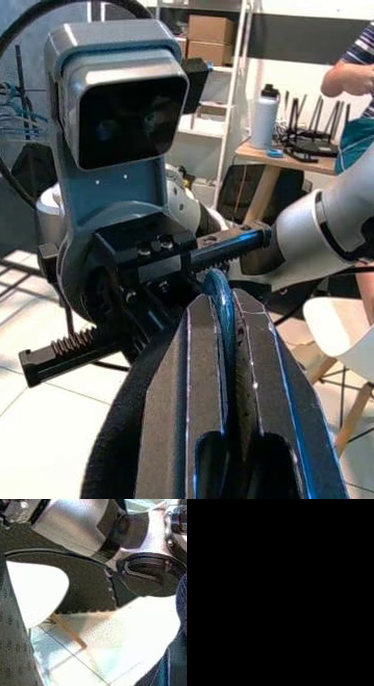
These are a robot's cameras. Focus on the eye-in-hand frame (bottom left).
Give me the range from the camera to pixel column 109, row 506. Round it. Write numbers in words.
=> thirty-two centimetres
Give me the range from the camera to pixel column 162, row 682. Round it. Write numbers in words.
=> seven centimetres
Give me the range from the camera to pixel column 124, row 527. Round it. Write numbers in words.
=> thirty-three centimetres
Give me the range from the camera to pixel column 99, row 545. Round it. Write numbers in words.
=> thirty-three centimetres
